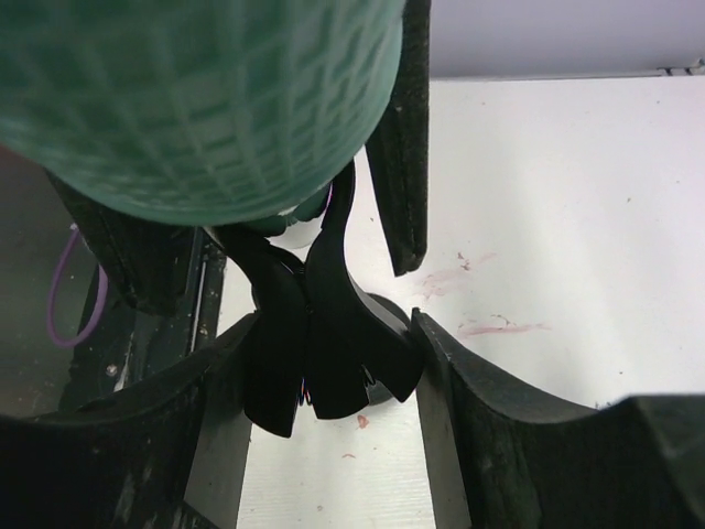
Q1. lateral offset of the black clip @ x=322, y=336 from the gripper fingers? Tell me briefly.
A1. About 0.3 cm to the left, I think.

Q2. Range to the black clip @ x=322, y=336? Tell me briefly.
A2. Roughly 12.2 cm from the viewpoint.

